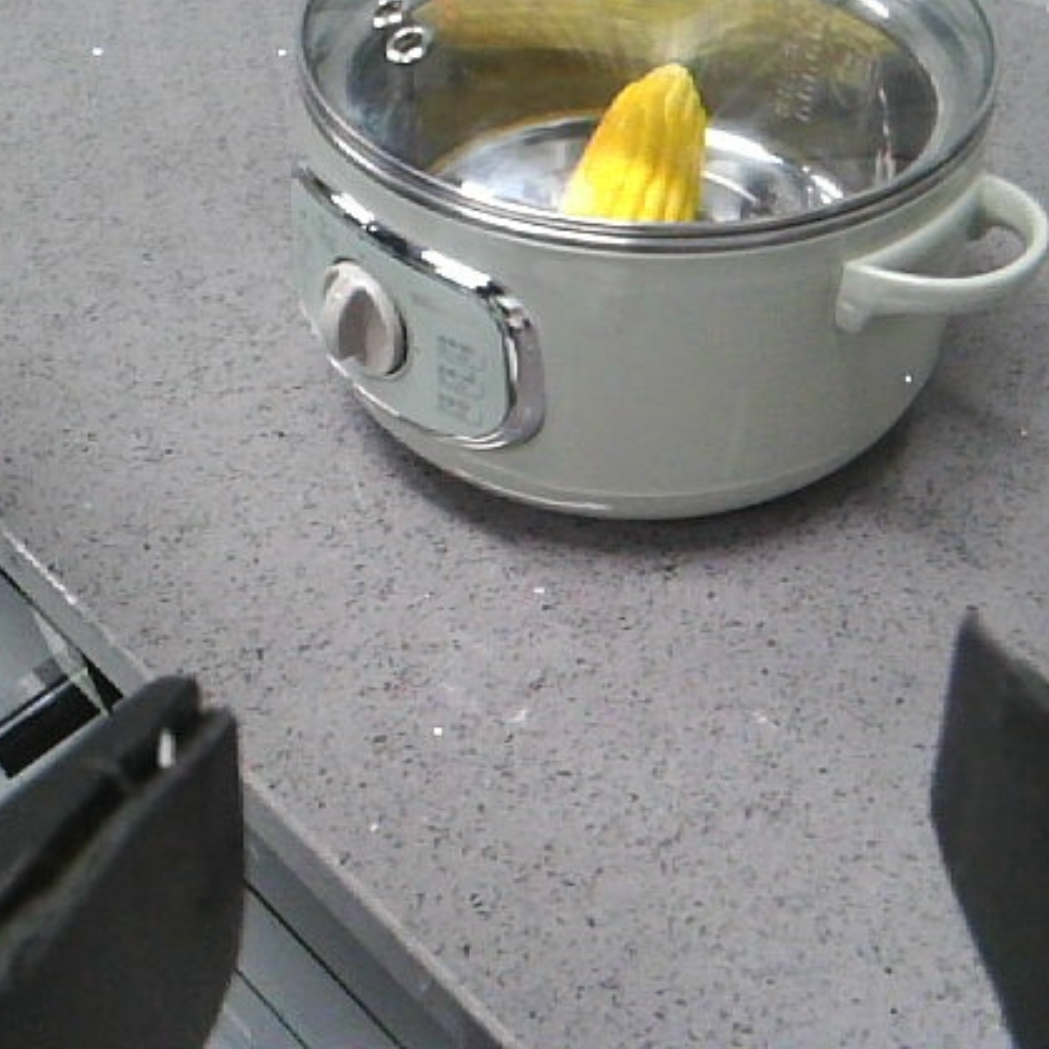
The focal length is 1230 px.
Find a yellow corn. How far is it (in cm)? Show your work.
Pixel: (641, 169)
Endpoints: (592, 135), (704, 149)
Span in pixels = √((704 − 592)² + (149 − 135)²) = 113 px
True span ≈ 4.3 cm
Distance from the camera = focal length × true span / span in pixels = 1230 × 4.3 / 113 = 46.8 cm
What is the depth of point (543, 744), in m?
0.383
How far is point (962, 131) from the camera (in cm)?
38.2
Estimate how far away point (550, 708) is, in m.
0.392
